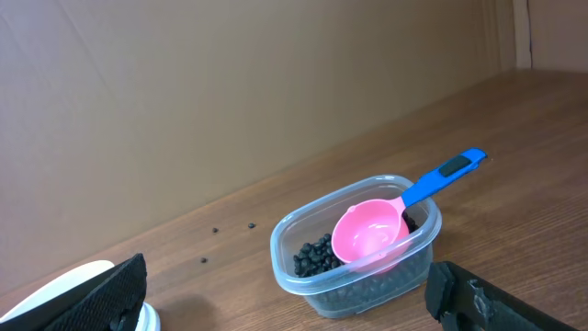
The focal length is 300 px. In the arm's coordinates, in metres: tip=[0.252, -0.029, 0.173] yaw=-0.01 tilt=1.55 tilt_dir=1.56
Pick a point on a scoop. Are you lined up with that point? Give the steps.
Scoop: at (370, 233)
Going straight down, the gripper lands: below the image
Gap right in the image ≈ 0.028 m
Gap up in the image ≈ 0.168 m
Image right, in the arm's axes = (cos(yaw), sin(yaw)) = (cos(-0.01), sin(-0.01)) = (1.000, -0.010)
Image up, in the arm's axes = (-sin(yaw), cos(yaw)) = (0.010, 1.000)
Move = gap right × image right + gap up × image up = 0.028 × (1.000, -0.010) + 0.168 × (0.010, 1.000) = (0.030, 0.168) m
Target = tip + move = (0.252, -0.029) + (0.030, 0.168) = (0.282, 0.139) m
Length of the move = √(0.030² + 0.168²) = 0.171 m
Lined up (within 0.02 m)? 0.171 ≥ 0.02, so no
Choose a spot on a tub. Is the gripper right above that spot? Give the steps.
Tub: at (303, 267)
Going straight down, the gripper lands: below the image
Gap right in the image ≈ -0.049 m
Gap up in the image ≈ 0.165 m
Image right, in the arm's axes = (cos(yaw), sin(yaw)) = (cos(-0.01), sin(-0.01)) = (1.000, -0.010)
Image up, in the arm's axes = (-sin(yaw), cos(yaw)) = (0.010, 1.000)
Move = gap right × image right + gap up × image up = -0.049 × (1.000, -0.010) + 0.165 × (0.010, 1.000) = (-0.047, 0.165) m
Target = tip + move = (0.252, -0.029) + (-0.047, 0.165) = (0.205, 0.136) m
Length of the move = √((-0.047)² + 0.165²) = 0.172 m
Lined up (within 0.02 m)? 0.172 ≥ 0.02, so no
